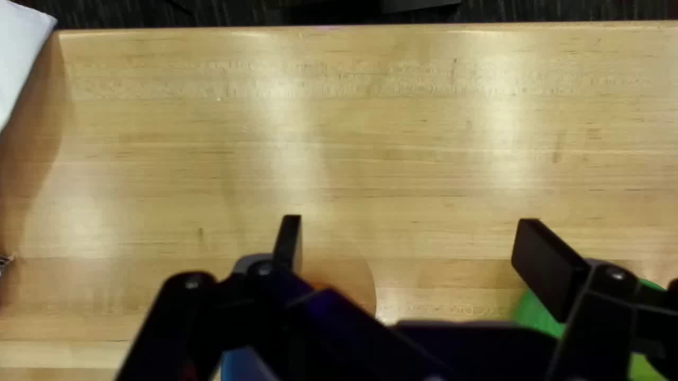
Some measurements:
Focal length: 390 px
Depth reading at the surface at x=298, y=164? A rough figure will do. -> 307 mm
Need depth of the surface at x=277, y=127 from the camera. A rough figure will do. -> 302 mm
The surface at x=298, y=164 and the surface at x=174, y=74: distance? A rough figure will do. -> 116 mm
